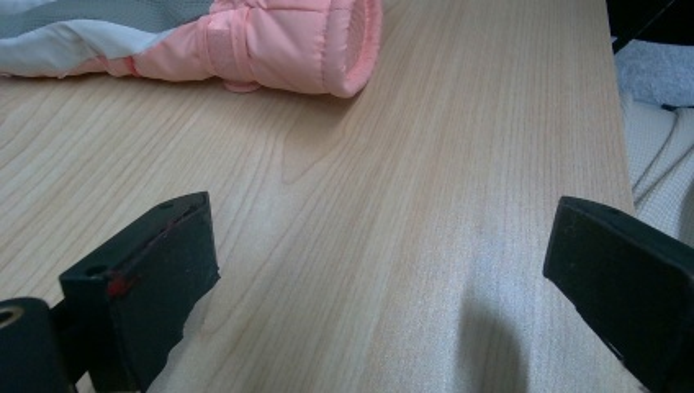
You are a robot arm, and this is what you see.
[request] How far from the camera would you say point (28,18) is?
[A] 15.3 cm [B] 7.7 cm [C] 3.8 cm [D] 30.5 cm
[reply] A
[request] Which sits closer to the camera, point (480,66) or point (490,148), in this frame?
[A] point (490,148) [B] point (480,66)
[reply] A
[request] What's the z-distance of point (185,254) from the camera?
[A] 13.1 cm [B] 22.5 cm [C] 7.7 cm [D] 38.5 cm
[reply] C
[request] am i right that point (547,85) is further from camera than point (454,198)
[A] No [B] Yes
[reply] B
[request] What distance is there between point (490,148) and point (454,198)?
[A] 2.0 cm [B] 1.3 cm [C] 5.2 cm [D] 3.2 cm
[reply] D
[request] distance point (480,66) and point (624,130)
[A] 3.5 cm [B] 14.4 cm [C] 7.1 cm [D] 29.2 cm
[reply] C
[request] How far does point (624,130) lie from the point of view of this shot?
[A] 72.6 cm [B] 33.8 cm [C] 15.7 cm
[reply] C
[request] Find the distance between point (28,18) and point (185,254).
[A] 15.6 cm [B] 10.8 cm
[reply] A
